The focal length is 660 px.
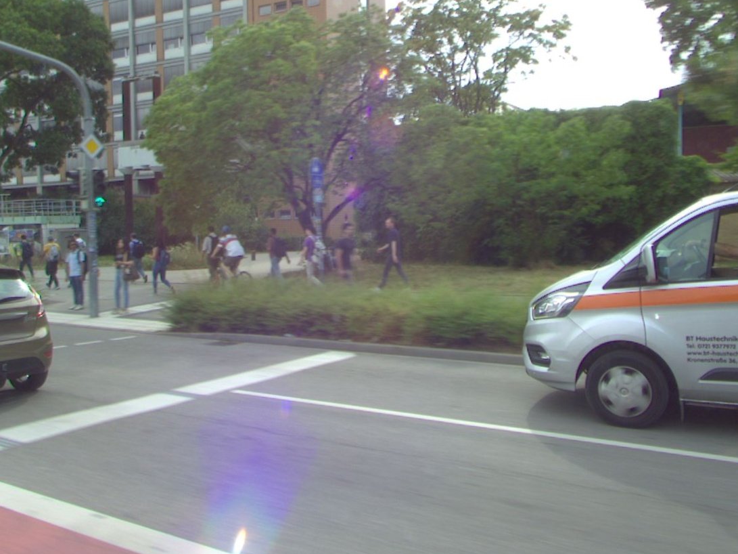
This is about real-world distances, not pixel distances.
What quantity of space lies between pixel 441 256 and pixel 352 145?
9079 mm

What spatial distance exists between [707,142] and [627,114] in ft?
81.8

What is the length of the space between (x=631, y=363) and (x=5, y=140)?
175ft

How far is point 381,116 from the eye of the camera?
73.0 feet

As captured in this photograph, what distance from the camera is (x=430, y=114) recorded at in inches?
764

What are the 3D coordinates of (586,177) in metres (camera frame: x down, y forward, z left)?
(-3.10, 22.01, -6.99)

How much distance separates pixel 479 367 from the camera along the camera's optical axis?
28.4 ft

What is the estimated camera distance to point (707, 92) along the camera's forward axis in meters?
8.48

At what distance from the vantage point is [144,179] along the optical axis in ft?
218

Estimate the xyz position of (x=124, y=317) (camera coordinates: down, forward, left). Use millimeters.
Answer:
(845, 14103, 5324)

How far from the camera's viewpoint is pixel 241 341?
35.7 ft

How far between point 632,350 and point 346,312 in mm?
5020

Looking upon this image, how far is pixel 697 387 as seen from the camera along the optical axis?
613cm

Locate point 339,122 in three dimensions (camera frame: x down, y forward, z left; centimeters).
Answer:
(-463, 2057, 94)

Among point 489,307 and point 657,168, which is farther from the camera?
point 657,168

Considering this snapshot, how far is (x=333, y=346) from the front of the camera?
10.1 meters

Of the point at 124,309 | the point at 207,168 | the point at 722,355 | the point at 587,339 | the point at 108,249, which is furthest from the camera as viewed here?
the point at 108,249

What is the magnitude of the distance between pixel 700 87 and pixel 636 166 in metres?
18.7

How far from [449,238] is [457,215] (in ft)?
3.14

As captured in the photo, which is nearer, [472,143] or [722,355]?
[722,355]

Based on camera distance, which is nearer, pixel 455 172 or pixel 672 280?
pixel 672 280

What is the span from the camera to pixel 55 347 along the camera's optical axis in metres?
6.40

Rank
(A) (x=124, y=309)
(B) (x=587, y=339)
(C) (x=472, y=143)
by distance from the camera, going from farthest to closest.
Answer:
(C) (x=472, y=143), (A) (x=124, y=309), (B) (x=587, y=339)
